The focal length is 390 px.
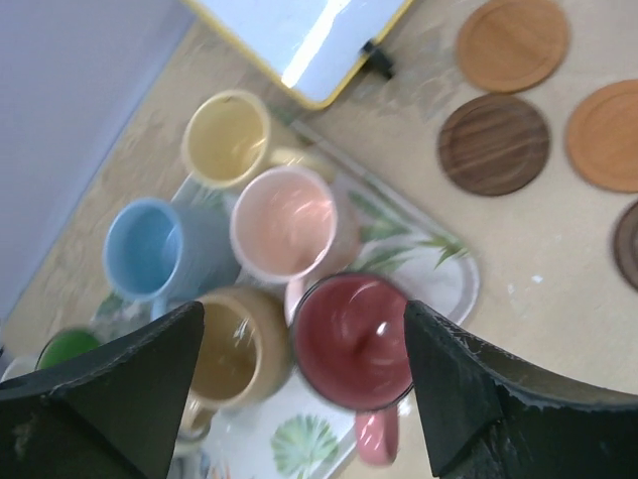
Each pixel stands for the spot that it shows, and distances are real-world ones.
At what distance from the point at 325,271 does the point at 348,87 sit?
19.9 centimetres

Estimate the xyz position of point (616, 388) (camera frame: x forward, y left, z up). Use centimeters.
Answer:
(29.1, -22.7, -11.4)

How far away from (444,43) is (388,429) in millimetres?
334

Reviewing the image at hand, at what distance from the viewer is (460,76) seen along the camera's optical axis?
356 millimetres

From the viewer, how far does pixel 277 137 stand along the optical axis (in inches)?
12.58

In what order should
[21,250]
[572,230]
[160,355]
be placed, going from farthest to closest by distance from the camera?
1. [21,250]
2. [572,230]
3. [160,355]

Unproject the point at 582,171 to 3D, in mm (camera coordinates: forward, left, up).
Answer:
(308, -211, 54)

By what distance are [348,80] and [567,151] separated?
0.653 ft

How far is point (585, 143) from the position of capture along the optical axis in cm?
31.0

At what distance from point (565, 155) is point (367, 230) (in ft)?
0.580

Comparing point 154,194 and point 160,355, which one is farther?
point 154,194

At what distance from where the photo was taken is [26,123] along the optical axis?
43.0 cm

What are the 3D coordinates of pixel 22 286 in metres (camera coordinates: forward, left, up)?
(0.543, 0.411, -0.066)

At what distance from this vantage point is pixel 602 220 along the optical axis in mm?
305

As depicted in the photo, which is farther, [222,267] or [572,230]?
[222,267]

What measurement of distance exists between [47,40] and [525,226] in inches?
19.32

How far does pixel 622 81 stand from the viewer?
0.306 metres

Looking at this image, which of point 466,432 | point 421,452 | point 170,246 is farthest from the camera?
point 170,246

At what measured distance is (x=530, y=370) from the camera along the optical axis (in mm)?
81

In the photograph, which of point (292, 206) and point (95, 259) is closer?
point (292, 206)

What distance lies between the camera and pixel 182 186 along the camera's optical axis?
434 mm

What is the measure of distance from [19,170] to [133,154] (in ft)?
0.408

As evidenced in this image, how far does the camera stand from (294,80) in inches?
14.26
